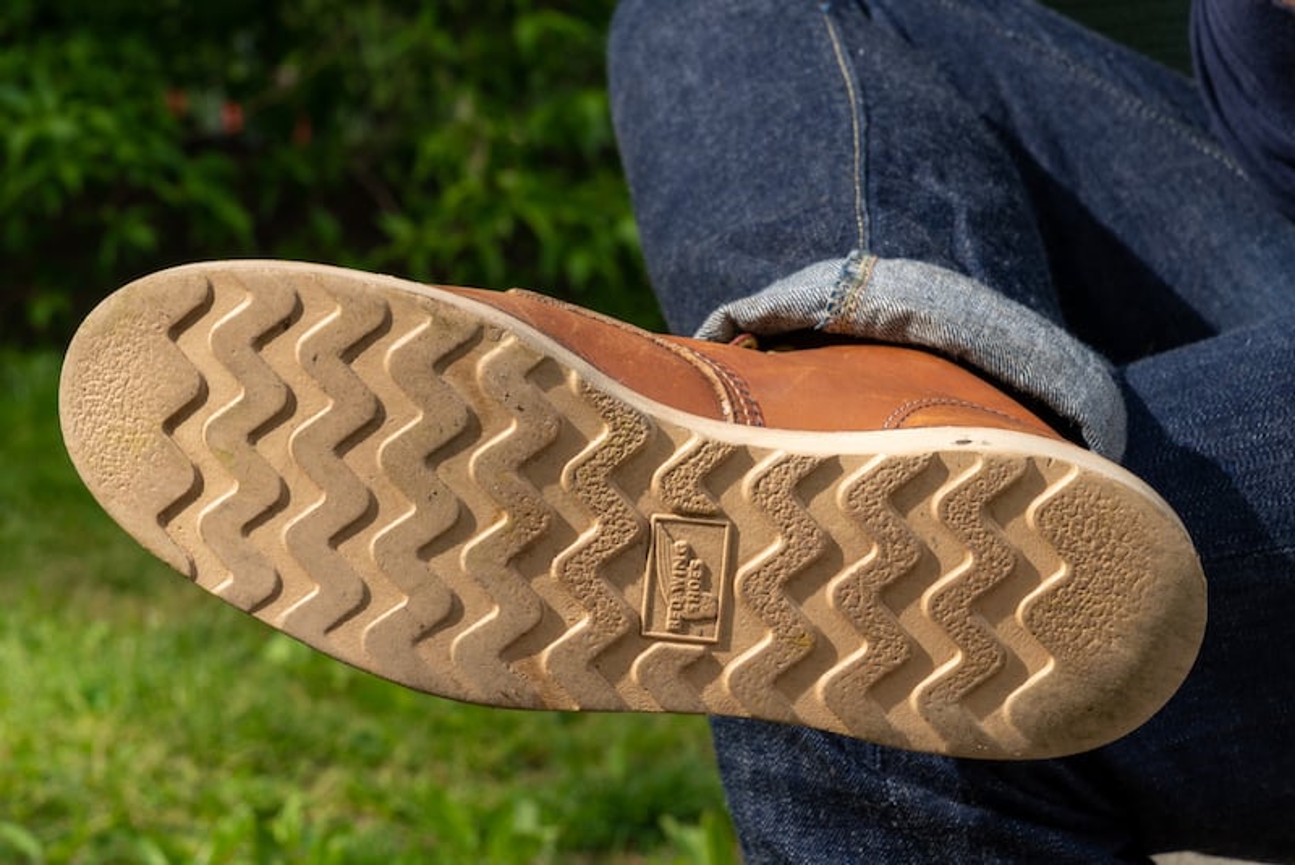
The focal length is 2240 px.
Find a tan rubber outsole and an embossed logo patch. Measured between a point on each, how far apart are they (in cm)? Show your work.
Tan rubber outsole: pixel (619, 522), depth ≈ 58.6 cm
Embossed logo patch: pixel (685, 579), depth ≈ 58.6 cm
Offset across the image ≈ 2.3 cm
Depth offset = 58.6 - 58.6 = 0.0 cm
Total distance = √(offset across the image² + depth offset²) = √(2.3² + 0.0²) = 2.3 cm
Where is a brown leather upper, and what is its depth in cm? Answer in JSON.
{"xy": [776, 376], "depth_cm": 61.0}
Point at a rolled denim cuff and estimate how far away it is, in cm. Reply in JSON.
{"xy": [942, 331], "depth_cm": 61.2}
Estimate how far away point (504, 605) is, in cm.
59.3
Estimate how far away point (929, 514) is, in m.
0.573
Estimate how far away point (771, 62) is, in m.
0.748
